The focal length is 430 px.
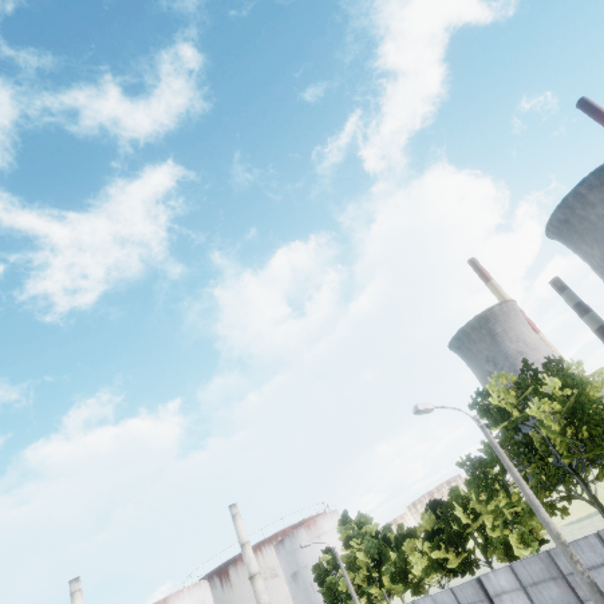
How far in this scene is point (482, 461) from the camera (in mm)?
20118

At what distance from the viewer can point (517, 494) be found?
1918 centimetres

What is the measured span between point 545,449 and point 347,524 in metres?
24.8

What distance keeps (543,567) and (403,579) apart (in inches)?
740

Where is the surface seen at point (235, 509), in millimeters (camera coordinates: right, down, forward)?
(-10768, 35658, 79920)

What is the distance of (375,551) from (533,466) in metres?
23.8

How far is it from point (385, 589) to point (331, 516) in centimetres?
4397

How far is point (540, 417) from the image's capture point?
58.5 ft

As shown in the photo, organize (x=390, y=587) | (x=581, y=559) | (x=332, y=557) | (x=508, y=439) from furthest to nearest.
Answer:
(x=332, y=557)
(x=390, y=587)
(x=508, y=439)
(x=581, y=559)

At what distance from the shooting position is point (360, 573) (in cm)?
3744

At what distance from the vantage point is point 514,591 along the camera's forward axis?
19402 mm

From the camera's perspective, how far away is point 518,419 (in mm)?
19583

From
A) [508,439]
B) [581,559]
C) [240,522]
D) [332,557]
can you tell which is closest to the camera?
[581,559]

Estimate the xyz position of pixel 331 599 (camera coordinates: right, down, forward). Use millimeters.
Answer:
(3567, 30431, 47031)

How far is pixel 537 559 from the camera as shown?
698 inches

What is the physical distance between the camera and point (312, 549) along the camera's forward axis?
7758 centimetres

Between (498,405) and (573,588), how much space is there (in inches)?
290

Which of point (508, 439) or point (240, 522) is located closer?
point (508, 439)

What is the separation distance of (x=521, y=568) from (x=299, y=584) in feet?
225

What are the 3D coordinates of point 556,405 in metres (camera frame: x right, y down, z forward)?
(11.43, 4.54, 18.33)

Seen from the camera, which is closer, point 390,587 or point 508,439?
point 508,439

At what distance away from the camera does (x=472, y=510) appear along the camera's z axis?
99.1 feet
